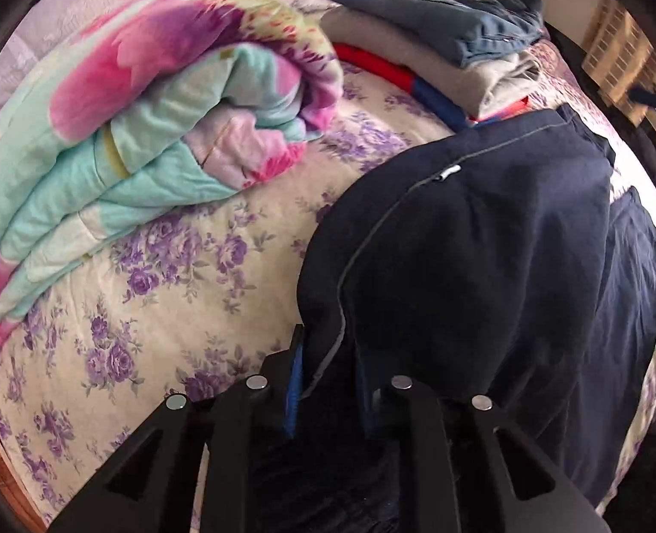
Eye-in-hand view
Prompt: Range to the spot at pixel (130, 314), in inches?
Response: About 4.6 in.

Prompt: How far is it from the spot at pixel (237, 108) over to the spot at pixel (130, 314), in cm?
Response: About 12.7 cm.

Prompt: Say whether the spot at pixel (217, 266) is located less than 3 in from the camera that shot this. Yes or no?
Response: No.

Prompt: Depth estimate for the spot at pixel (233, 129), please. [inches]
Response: About 4.6 in.

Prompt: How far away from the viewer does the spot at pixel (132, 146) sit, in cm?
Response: About 9.6 cm.

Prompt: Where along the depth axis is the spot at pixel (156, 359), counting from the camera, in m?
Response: About 0.110 m.

